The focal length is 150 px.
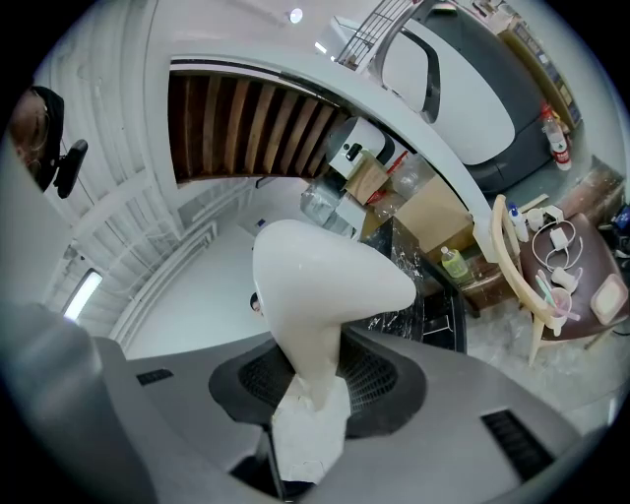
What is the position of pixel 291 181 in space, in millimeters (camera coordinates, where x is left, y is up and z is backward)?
(743, 2105, -4123)

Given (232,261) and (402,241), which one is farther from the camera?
(232,261)

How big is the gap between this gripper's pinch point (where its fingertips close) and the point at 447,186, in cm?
75.1

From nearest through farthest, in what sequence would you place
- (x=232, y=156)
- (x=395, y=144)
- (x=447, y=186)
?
(x=447, y=186) < (x=395, y=144) < (x=232, y=156)

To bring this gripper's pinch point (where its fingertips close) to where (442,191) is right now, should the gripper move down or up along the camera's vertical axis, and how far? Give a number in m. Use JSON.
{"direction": "up", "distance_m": 0.317}

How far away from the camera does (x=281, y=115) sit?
141.7 cm

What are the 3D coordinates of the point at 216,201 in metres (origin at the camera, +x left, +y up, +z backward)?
(1.706, 0.871, -2.163)

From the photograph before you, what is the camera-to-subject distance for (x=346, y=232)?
60.08 inches

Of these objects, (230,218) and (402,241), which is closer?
(402,241)

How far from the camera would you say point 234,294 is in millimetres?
2295

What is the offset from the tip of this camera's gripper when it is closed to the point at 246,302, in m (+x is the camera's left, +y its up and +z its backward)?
(1.188, -0.796, -2.216)

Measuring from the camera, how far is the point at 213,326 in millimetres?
1927

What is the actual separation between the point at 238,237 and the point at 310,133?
2.288 metres

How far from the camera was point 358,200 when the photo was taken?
1158mm

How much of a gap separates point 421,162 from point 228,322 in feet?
9.732

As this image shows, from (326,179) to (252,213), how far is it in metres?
2.178

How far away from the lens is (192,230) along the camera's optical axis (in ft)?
6.434

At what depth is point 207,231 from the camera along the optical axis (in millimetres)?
2308

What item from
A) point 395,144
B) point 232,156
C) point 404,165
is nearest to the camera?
point 404,165

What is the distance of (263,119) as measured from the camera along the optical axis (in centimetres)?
131.3

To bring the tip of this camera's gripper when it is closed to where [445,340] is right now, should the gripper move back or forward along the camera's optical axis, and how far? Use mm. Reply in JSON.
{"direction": "forward", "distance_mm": 351}

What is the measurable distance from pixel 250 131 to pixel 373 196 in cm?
169.5

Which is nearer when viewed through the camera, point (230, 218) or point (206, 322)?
point (206, 322)

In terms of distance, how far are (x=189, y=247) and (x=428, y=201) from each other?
298.8 cm

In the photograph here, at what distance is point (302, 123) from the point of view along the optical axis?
63.37 inches

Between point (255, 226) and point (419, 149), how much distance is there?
10.297 ft

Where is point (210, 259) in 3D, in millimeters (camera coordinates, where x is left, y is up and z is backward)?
(1949, -121, -2378)
